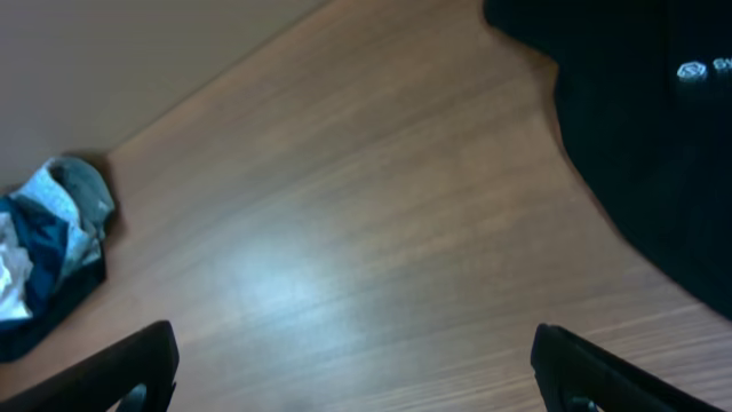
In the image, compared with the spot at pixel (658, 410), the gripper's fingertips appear higher.
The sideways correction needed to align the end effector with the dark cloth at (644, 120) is 26.6 cm right.
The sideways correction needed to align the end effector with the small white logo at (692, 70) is 29.9 cm right.
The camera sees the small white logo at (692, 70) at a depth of 33.6 cm.
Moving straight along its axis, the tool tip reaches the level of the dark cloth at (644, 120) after 28.0 cm.
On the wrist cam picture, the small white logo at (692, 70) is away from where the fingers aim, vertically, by 4.4 cm up.
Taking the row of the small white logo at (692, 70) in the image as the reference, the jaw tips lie below it.
